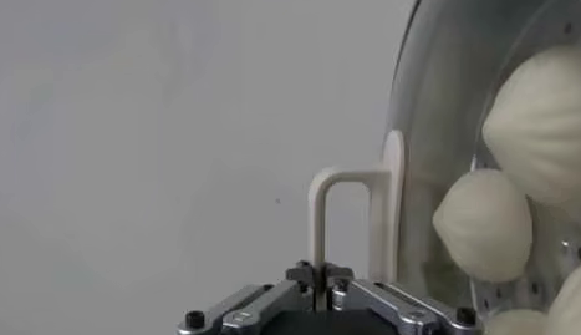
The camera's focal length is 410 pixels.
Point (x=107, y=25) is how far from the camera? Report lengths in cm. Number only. 55
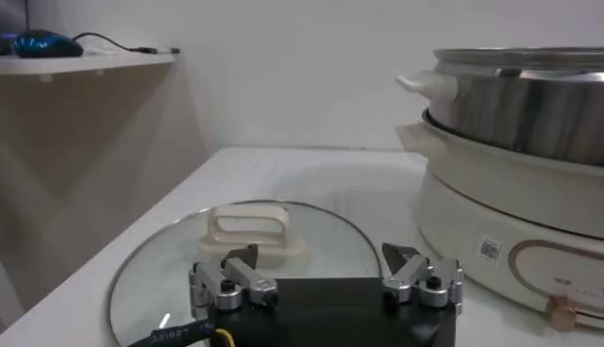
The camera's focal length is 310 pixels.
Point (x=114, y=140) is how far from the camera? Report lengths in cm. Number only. 77
